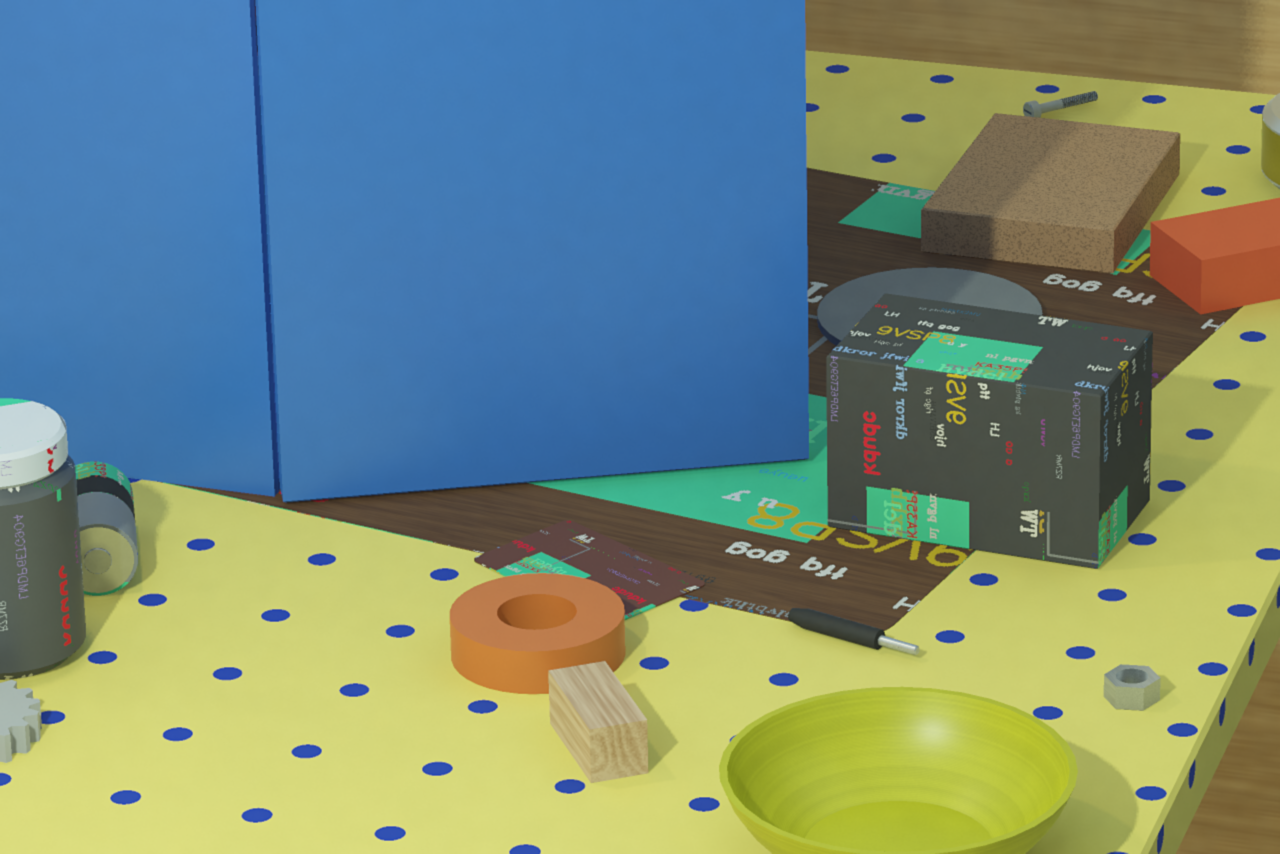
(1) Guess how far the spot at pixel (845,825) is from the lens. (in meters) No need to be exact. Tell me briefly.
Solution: 2.2 meters or so.
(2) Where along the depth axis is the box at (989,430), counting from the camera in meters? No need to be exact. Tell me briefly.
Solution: The camera is 2.4 meters from the box at (989,430).
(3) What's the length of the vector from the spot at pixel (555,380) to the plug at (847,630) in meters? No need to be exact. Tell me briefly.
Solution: I get 0.2 meters.
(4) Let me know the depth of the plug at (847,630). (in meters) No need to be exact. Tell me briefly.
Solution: That's 2.4 meters.
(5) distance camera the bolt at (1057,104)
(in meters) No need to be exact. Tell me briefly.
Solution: Maybe 2.9 meters.
